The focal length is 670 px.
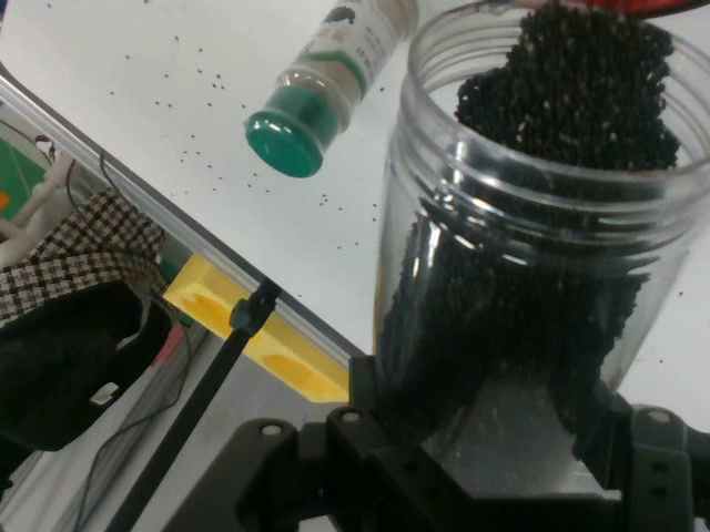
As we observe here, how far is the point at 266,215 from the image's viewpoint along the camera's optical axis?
58.1 cm

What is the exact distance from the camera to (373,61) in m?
0.308

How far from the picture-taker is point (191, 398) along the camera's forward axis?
69.6cm

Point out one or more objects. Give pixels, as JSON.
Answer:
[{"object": "jar", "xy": [531, 255]}]

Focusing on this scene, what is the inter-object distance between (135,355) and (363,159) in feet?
3.352

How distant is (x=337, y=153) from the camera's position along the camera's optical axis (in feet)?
1.503

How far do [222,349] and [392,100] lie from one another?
1.368ft

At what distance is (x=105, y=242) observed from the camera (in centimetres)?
126.2

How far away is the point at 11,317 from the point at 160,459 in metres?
0.627

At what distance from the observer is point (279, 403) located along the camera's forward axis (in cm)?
163.8

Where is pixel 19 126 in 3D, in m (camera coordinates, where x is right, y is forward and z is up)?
(-1.089, 2.198, 0.453)

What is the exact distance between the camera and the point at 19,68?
0.571 metres

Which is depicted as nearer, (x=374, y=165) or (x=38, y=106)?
(x=374, y=165)

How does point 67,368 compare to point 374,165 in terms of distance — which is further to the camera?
point 67,368

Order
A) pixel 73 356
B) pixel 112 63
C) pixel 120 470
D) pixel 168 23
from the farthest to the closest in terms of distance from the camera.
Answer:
pixel 120 470
pixel 73 356
pixel 112 63
pixel 168 23

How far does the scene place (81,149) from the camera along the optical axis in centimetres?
76.2

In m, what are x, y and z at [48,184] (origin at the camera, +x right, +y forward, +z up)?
(-0.718, 1.585, 0.191)

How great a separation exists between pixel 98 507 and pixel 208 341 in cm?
64.6
